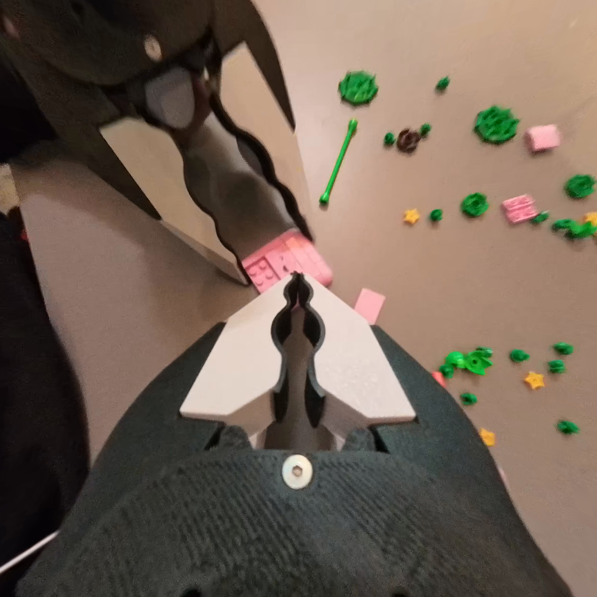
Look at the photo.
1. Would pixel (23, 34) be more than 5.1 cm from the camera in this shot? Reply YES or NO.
YES
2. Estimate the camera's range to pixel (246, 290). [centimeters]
roughly 17 cm
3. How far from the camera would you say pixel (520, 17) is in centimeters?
roughly 20 cm
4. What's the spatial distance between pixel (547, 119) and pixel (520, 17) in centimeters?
roughly 9 cm
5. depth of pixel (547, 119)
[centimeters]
roughly 18 cm
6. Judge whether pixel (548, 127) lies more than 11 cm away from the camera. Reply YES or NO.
YES
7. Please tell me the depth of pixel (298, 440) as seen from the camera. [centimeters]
roughly 16 cm
